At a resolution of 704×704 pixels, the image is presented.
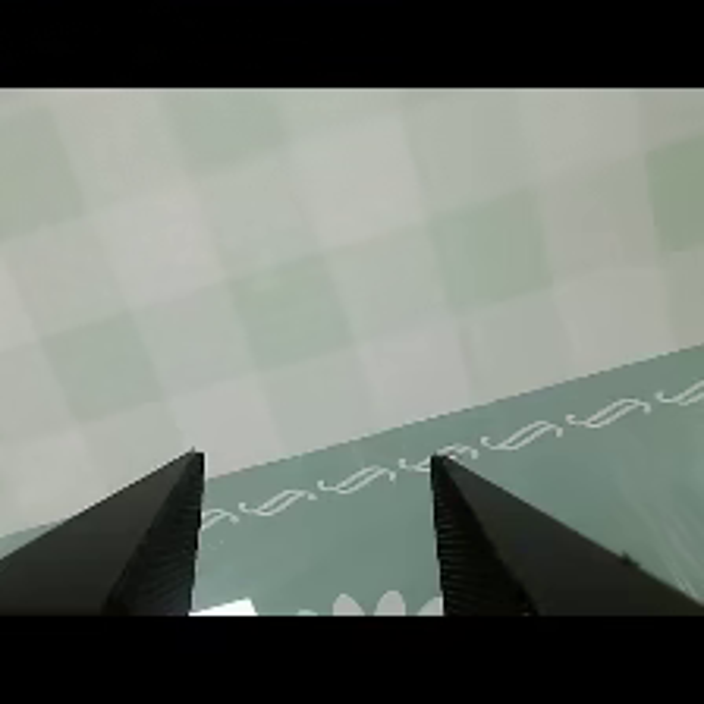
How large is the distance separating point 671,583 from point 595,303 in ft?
0.444

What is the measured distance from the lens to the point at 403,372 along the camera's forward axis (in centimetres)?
29.5

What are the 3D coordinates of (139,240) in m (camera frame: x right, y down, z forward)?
(-0.069, -0.046, 0.279)

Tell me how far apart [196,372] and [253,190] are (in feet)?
0.245

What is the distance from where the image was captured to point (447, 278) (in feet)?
0.923

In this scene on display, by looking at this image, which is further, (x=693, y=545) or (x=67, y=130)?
(x=693, y=545)

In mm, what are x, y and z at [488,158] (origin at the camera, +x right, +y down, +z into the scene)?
(57, -73, 266)

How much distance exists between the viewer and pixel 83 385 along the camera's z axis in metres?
0.300

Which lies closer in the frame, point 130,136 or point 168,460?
point 130,136

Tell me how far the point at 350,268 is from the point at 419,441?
77 mm

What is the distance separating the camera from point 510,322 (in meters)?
0.287

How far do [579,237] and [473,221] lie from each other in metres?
0.040

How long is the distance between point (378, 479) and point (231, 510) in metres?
0.064

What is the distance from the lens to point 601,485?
0.311 meters

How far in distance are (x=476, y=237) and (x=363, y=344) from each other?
2.29 inches

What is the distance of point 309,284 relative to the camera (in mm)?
283

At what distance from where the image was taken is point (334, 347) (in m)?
0.292

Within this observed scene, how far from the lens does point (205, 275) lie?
28.3 cm

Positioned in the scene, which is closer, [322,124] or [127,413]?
[322,124]

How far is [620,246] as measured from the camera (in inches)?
10.87

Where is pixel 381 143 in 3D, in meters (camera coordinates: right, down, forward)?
(0.019, -0.078, 0.265)
